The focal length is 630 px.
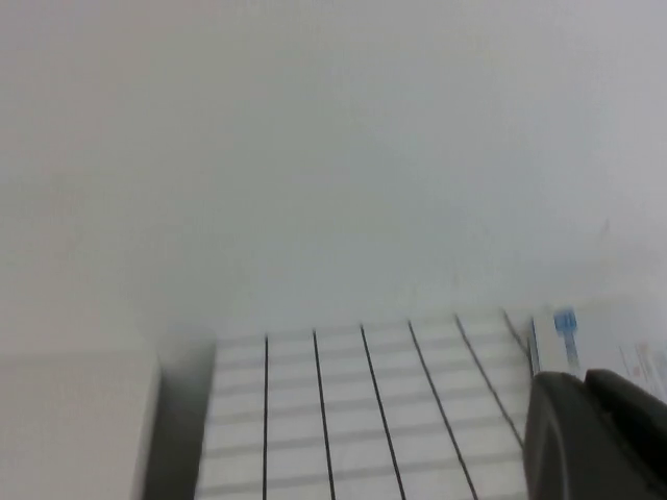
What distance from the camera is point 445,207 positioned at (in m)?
0.63

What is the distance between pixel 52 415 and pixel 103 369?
8.3cm

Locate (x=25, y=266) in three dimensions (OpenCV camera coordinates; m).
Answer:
(-0.309, 0.008, 0.645)

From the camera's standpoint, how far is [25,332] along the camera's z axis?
0.68m

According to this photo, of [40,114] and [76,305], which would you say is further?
[76,305]

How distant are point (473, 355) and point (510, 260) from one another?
0.11 metres

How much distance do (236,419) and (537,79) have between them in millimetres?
421

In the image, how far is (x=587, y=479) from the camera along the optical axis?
0.250 ft

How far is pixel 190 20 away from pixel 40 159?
0.20 meters

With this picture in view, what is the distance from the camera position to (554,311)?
28.15 inches

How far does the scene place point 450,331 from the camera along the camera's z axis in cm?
72.3

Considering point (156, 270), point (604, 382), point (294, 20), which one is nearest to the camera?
point (604, 382)

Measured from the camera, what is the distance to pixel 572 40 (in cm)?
55.8

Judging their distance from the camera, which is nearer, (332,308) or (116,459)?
(116,459)

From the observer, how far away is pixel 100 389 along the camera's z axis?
672mm

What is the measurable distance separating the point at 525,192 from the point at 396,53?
18.9cm

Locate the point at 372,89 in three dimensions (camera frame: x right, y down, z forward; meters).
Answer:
(0.039, -0.153, 0.569)

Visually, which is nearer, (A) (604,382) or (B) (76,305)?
(A) (604,382)

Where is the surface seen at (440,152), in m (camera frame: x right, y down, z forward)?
(0.106, -0.101, 0.600)

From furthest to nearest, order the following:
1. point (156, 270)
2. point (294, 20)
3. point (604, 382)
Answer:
1. point (156, 270)
2. point (294, 20)
3. point (604, 382)

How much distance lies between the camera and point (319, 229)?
2.077ft

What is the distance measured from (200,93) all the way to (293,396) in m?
0.30

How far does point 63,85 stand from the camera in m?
0.56
